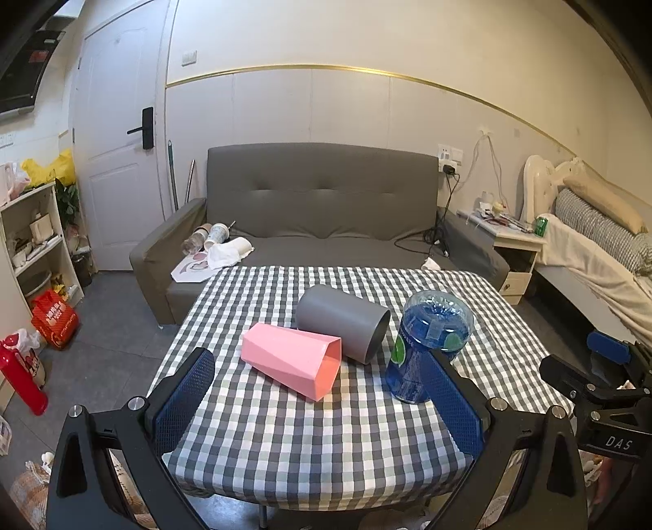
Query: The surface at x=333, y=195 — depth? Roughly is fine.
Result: ~114 cm
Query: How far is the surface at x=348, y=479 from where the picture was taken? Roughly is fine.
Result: ~17 cm
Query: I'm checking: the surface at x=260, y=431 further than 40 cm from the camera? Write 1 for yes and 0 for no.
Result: 0
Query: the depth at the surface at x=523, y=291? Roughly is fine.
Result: ~118 cm
